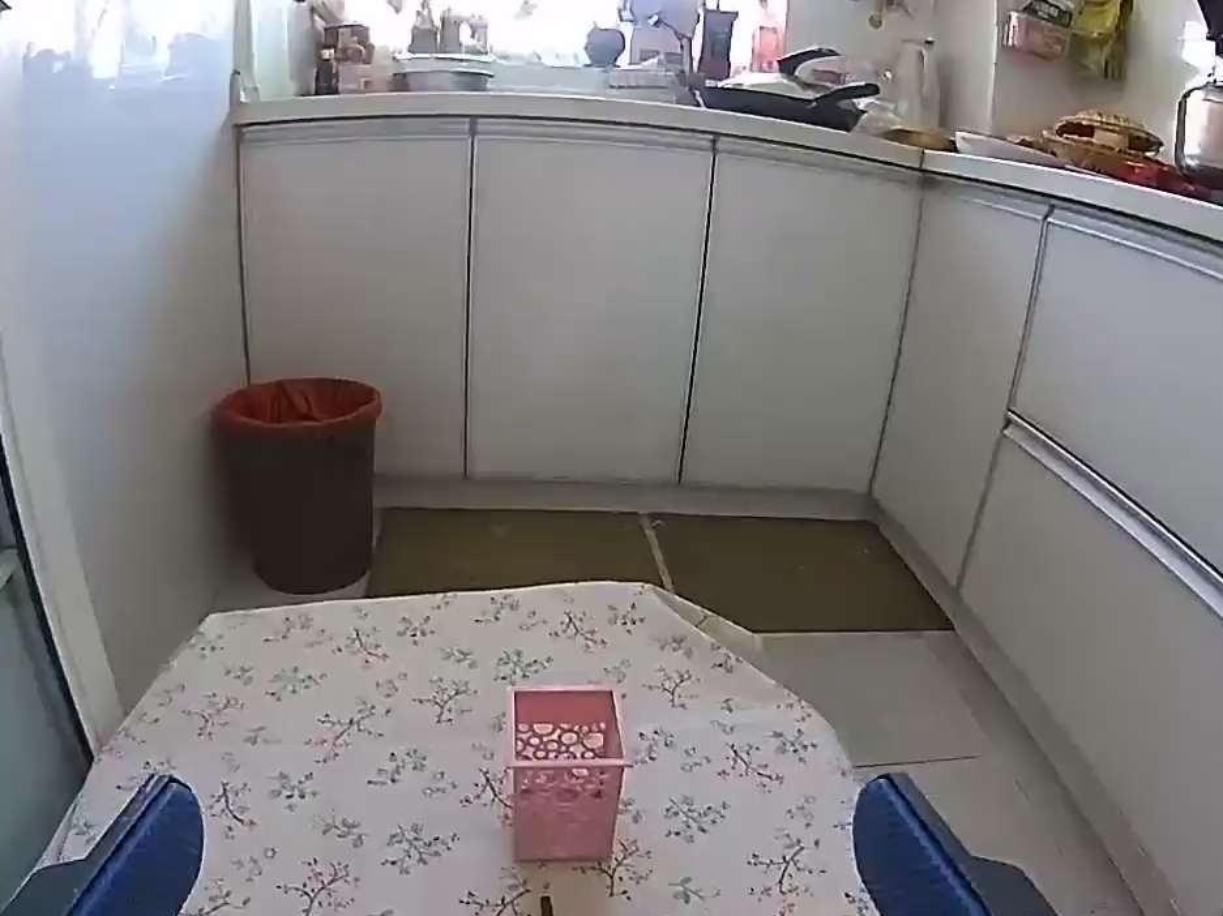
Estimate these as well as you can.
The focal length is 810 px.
- camera-to-dark chopstick seen at (543, 894) distance: 0.51m
- the pink perforated holder seen at (565, 730) breadth: 0.07m
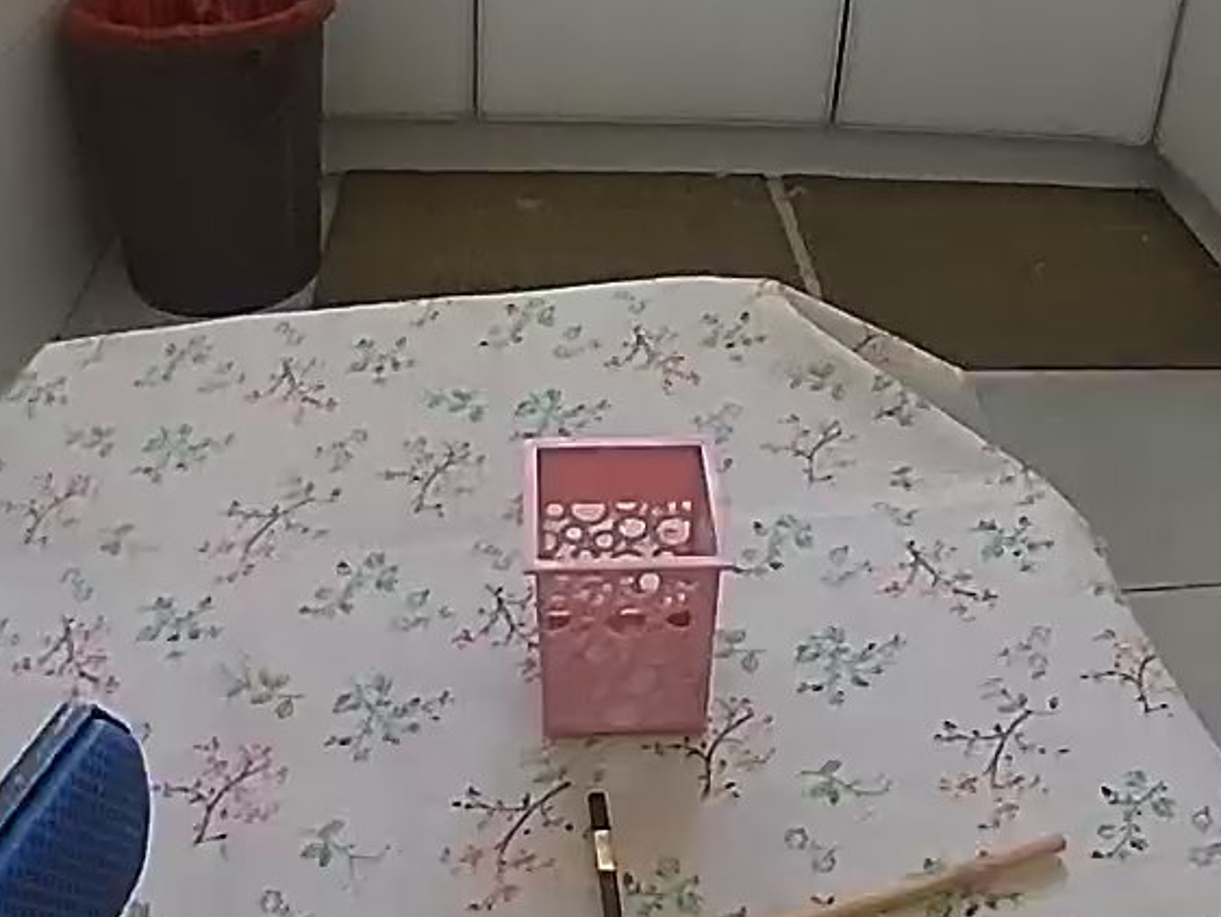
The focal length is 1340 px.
- camera-to-dark chopstick seen at (594, 787) distance: 0.52m
